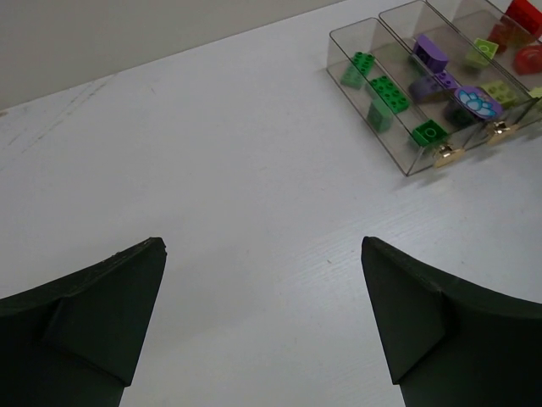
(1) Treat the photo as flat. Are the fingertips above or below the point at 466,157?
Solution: The fingertips appear below the point at 466,157 in the photo.
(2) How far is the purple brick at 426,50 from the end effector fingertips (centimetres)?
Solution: 44.4 cm from the fingertips.
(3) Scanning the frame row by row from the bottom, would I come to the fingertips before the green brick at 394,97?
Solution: Yes.
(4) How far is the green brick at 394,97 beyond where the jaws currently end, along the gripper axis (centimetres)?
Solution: Close to 31.2 cm.
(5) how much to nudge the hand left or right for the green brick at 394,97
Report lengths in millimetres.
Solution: For the green brick at 394,97: 169 mm right.
